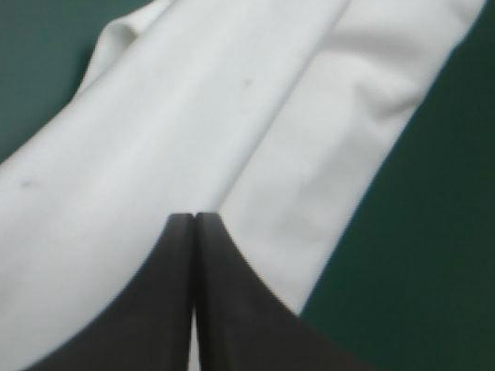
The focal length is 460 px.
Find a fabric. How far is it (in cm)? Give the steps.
Position in the image: (251, 98)
Endpoints: (94, 55), (321, 267)
Apparent size = sqrt((321 - 94)^2 + (267 - 55)^2) = 311 px
Real size ≈ 14.9 cm
Depth = focal length * real size / apparent size = 460 * 14.9 / 311 = 22.0 cm
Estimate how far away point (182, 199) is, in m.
0.194
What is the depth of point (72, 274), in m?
0.165
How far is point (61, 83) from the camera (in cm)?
18.3
